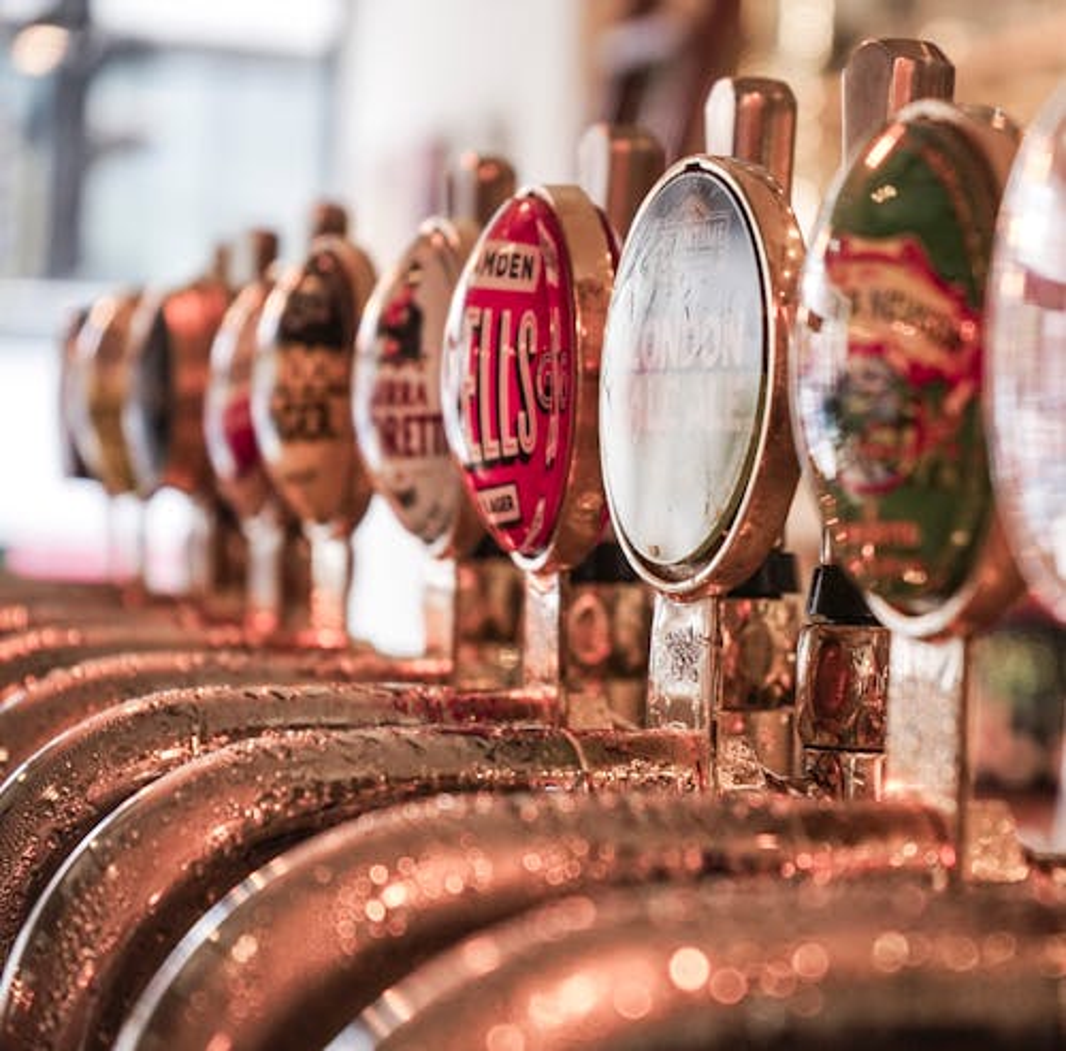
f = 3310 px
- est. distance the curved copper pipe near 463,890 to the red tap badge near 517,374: 267 millimetres
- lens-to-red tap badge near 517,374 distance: 906 millimetres
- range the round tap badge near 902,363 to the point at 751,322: 93 millimetres
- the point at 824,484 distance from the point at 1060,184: 105 millimetres
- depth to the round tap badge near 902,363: 704 millimetres
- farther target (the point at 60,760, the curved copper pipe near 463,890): the point at 60,760
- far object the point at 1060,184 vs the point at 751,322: the point at 751,322
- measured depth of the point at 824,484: 731 millimetres
